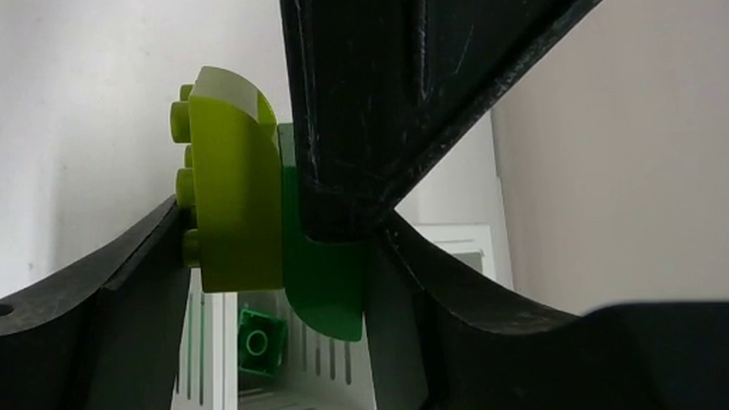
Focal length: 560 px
Is the green lego at pixel (x=260, y=333) farther from the camera than the yellow-green lego at pixel (x=229, y=179)? Answer farther if so, closer if not. -> farther
Is the yellow-green lego at pixel (x=229, y=179) over 1.2 cm across? Reply YES or NO. -> YES
The yellow-green lego at pixel (x=229, y=179) remains still. In the picture, must the green lego at pixel (x=260, y=333) travel down or up to get to it? -> up
